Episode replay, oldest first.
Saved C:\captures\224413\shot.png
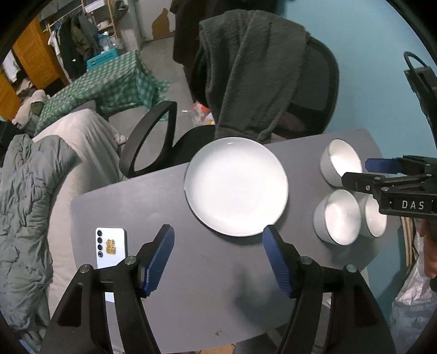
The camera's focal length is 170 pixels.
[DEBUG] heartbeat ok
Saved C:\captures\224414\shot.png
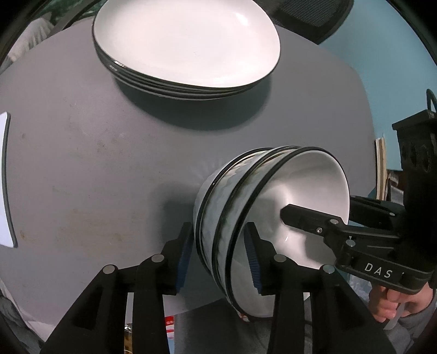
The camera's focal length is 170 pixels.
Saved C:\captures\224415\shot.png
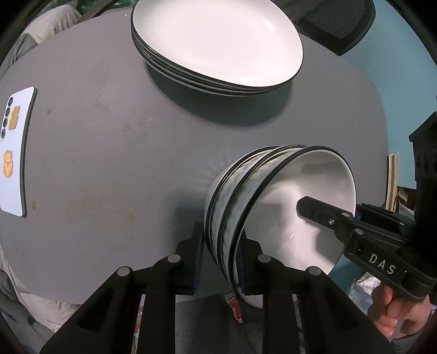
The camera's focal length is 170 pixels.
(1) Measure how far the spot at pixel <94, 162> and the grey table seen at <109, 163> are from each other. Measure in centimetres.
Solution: 1.6
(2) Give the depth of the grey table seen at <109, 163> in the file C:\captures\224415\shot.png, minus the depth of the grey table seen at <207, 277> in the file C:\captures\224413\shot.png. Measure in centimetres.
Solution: -12.8
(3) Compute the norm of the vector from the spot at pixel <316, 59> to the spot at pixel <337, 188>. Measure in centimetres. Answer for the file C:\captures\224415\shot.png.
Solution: 23.8
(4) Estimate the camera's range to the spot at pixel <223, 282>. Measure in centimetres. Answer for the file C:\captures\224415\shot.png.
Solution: 17.9
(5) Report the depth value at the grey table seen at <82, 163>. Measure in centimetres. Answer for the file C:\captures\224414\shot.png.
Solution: 10.4
